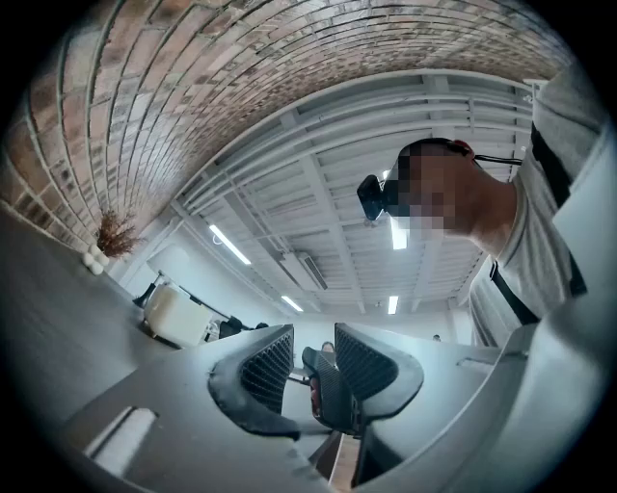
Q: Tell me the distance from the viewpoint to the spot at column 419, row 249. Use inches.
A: 95.5in
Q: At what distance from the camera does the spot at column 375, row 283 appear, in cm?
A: 353.0cm
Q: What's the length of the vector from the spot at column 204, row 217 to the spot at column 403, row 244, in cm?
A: 425.6cm
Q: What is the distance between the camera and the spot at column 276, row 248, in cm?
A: 323.2cm
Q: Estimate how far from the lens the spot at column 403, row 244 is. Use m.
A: 1.762m
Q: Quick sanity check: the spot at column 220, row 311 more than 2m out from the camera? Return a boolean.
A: True
